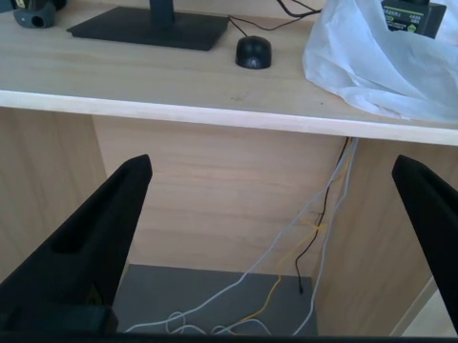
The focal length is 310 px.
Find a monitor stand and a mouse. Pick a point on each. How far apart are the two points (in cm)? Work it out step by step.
Monitor stand: pixel (163, 28), depth ~ 49.9 cm
Mouse: pixel (253, 58), depth ~ 40.4 cm
Difference across the image ~ 16.8 cm
Depth difference = 49.9 - 40.4 = 9.5 cm
Total distance = sqrt(difference across the image**2 + depth difference**2) = sqrt(16.8**2 + 9.5**2) = 19.3 cm
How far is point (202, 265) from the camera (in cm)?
118.4
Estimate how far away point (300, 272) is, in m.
1.133
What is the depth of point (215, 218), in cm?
102.3
